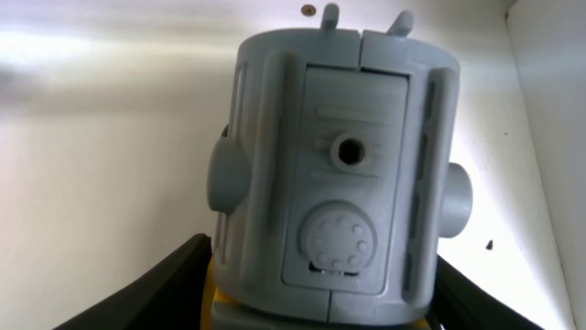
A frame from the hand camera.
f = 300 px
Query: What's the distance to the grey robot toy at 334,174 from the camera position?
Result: Roughly 5.4 centimeters.
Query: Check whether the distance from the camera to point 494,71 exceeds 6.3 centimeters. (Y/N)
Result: Y
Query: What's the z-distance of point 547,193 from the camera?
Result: About 12.2 centimeters.
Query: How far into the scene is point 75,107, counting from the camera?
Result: Roughly 12.6 centimeters from the viewpoint.
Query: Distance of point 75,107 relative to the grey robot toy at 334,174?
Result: Straight line: 12.5 centimeters.
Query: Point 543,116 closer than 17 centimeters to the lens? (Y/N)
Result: Y
